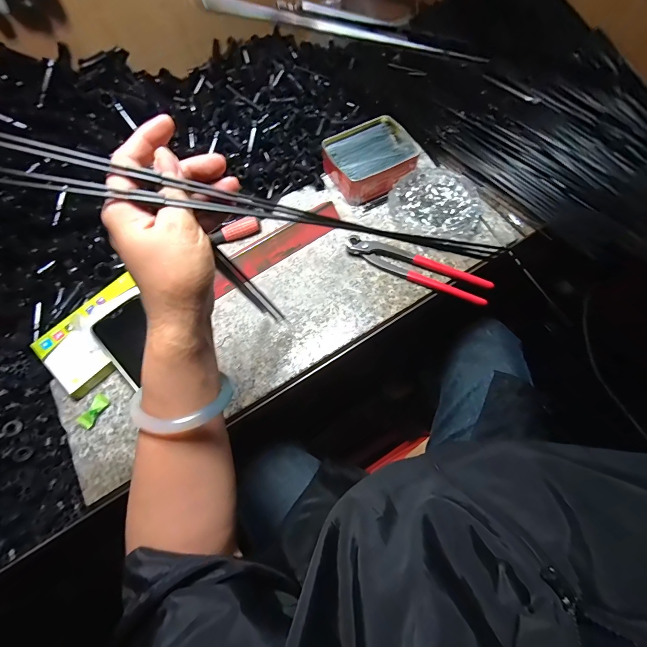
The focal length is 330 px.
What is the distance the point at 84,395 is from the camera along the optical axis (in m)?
0.41

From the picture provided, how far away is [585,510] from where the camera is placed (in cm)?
24.0

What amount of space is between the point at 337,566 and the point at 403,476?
18.9 centimetres

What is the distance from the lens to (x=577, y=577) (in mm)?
194

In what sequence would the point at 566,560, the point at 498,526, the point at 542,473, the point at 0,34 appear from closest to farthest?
the point at 566,560 → the point at 498,526 → the point at 542,473 → the point at 0,34

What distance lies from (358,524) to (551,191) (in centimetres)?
53.9

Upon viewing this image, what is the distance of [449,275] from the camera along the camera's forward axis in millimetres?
451

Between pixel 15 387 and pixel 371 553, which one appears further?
pixel 15 387

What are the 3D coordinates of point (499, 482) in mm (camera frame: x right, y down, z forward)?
(170, 153, 320)

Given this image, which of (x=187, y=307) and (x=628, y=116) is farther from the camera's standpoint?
(x=628, y=116)

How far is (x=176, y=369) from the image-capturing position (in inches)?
8.44

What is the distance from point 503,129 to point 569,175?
0.434 ft

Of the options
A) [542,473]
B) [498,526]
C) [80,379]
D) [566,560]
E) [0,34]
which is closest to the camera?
[566,560]

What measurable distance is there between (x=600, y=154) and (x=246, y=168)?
543mm

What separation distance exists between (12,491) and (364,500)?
0.39 m

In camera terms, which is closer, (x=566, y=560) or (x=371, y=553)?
(x=566, y=560)

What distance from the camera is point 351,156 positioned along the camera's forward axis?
0.51m

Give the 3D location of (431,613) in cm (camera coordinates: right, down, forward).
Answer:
(6.2, 16.6, 19.0)

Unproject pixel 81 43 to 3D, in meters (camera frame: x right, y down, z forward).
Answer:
(-0.379, -0.438, 0.520)

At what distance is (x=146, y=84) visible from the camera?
54.5cm

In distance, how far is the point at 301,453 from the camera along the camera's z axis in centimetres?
52.5

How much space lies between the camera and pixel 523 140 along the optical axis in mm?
548

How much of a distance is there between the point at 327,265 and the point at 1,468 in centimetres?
45.1
